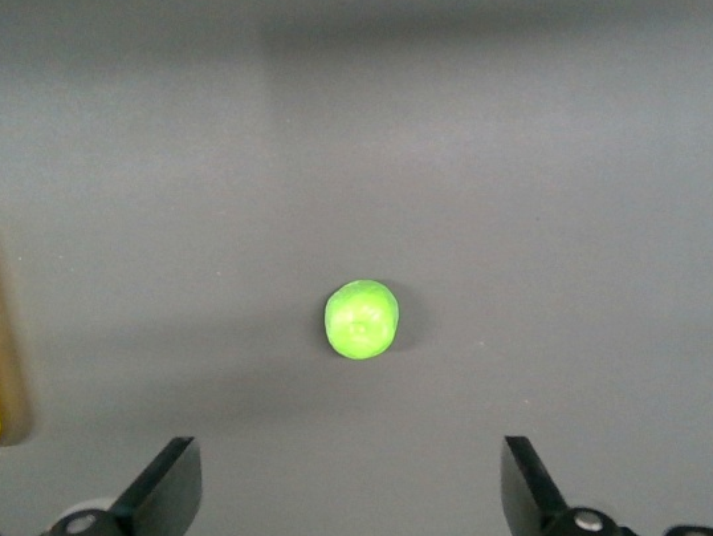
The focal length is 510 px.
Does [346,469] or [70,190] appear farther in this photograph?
[346,469]

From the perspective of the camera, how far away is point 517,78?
0.505 m

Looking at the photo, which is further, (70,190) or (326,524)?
(326,524)

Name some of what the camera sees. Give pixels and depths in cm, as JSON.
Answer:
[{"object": "apple", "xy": [362, 320], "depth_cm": 47.6}]

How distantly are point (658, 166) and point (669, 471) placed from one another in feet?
1.154

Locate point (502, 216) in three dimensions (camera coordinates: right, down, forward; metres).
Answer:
(0.153, -0.053, 0.529)

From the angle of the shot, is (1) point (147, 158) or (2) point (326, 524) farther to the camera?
(2) point (326, 524)

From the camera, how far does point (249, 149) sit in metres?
0.521

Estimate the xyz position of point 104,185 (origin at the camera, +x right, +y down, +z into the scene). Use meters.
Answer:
(-0.256, -0.084, 0.529)

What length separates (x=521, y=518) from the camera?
0.124 metres

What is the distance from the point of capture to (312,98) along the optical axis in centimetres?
51.2

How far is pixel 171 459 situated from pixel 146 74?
18.56 inches

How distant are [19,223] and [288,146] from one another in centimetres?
28.9

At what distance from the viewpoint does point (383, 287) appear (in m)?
0.513

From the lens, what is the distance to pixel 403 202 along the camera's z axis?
0.528m

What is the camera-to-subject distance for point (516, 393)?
563 mm

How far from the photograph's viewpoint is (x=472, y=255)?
537mm

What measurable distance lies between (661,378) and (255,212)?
1.583 ft
